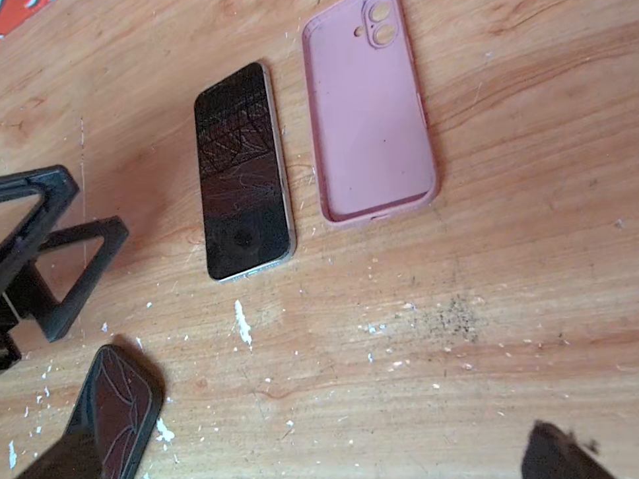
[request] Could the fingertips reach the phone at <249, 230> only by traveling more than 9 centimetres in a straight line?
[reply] Yes.
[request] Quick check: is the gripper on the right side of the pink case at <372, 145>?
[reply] No.
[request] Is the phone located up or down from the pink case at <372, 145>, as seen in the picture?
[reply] Down.
